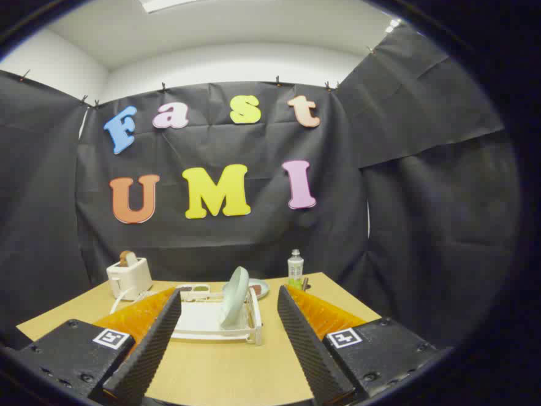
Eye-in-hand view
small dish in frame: yes
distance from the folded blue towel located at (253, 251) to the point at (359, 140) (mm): no folded blue towel visible
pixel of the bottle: (295, 268)
